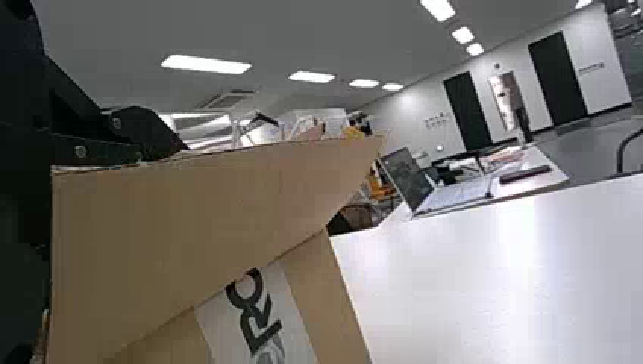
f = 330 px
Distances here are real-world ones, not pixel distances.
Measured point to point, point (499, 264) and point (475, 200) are 78 cm apart.
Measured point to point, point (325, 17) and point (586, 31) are 692 cm apart.
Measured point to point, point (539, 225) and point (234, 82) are 512 cm apart.
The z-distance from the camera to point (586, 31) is 735 cm.
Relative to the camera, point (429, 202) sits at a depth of 122 cm.
